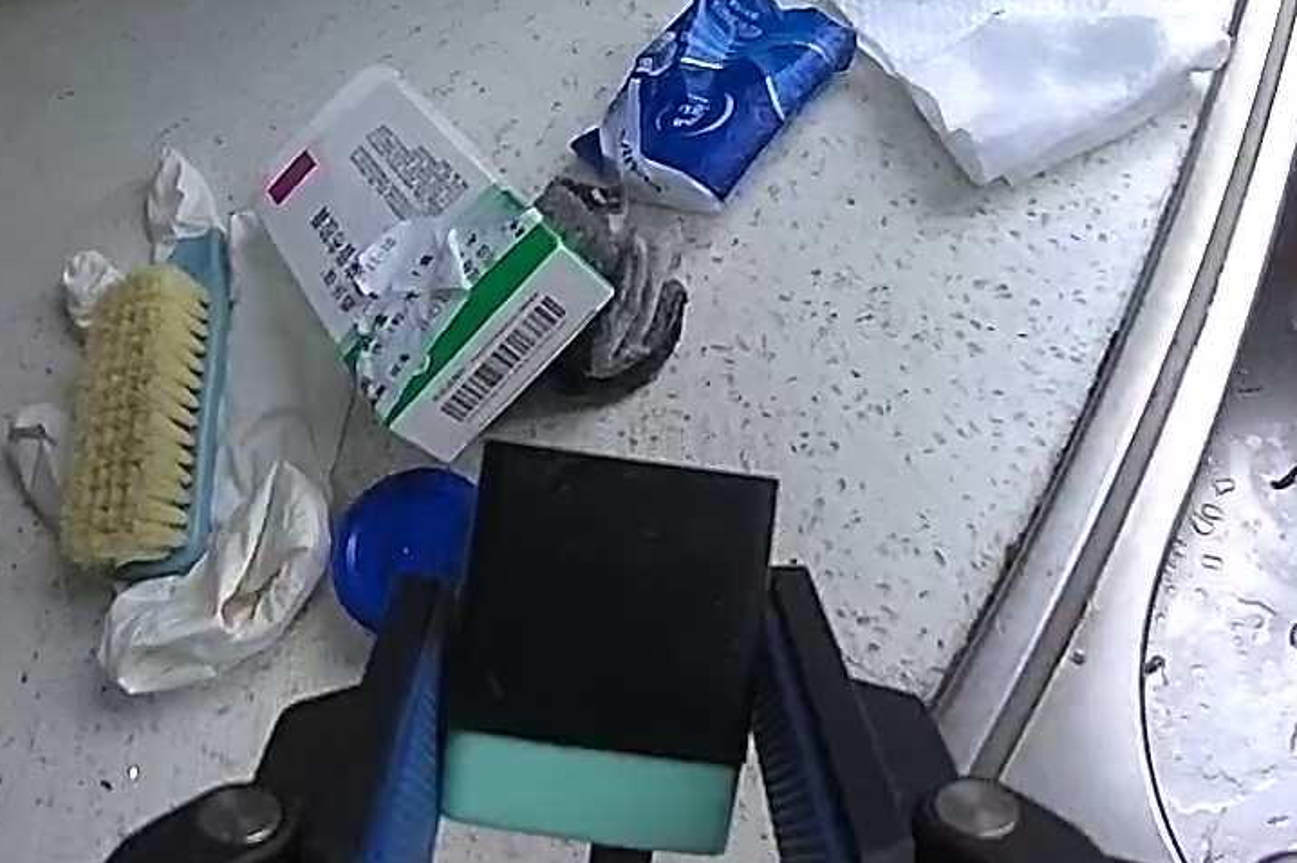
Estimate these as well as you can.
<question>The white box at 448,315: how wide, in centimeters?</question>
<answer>I'd say 5.8 centimeters.</answer>
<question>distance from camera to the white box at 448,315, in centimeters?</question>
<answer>About 24.9 centimeters.</answer>
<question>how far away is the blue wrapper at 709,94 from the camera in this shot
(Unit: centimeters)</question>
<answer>Close to 31.0 centimeters.</answer>
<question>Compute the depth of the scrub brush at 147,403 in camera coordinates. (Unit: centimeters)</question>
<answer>About 28.5 centimeters.</answer>
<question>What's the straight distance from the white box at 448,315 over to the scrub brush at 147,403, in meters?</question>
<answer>Straight line: 0.101 meters.</answer>
